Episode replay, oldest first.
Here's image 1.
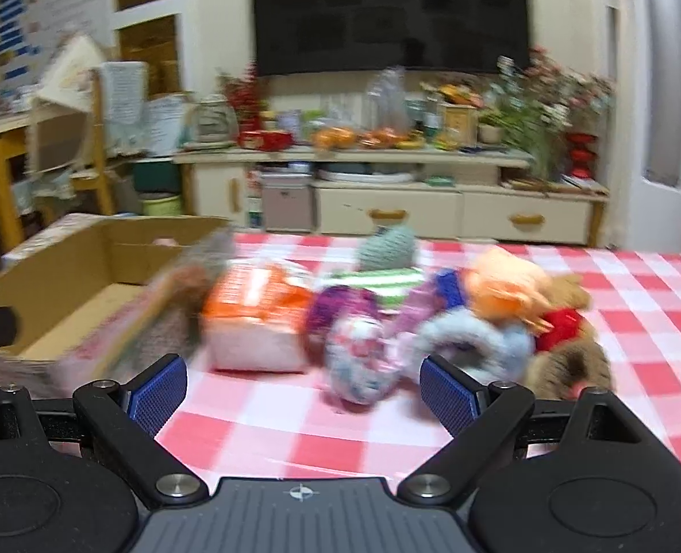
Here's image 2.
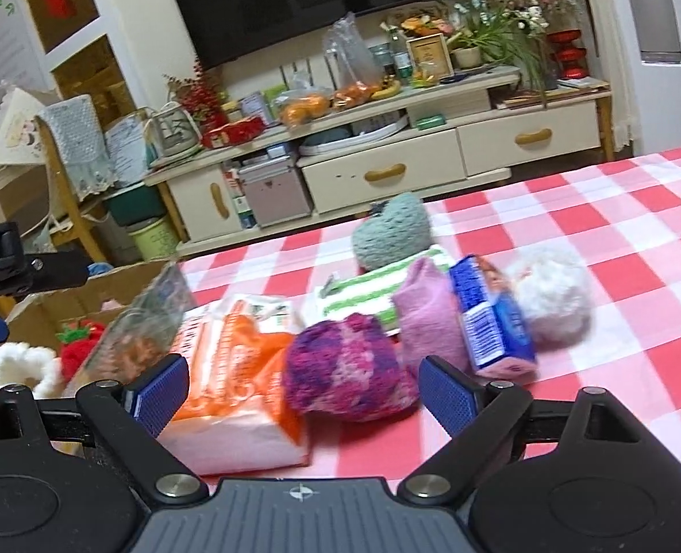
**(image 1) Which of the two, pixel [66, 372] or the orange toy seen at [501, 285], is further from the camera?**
The orange toy seen at [501, 285]

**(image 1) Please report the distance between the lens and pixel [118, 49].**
~1.87 meters

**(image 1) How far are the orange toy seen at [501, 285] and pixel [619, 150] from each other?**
~1.38 meters

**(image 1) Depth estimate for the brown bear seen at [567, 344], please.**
~0.27 meters

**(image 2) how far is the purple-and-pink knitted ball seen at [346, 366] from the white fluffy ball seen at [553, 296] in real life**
~0.13 meters

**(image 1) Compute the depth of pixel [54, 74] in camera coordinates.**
~1.31 meters

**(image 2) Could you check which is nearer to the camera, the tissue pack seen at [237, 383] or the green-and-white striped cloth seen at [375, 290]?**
The tissue pack

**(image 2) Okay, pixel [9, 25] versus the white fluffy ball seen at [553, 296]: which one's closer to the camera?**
The white fluffy ball seen at [553, 296]

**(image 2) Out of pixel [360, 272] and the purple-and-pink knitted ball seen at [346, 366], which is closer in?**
The purple-and-pink knitted ball seen at [346, 366]

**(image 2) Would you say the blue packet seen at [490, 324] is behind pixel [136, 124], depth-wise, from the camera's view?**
No

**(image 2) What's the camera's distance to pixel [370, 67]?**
~1.22 meters

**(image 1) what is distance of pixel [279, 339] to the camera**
~0.32 meters

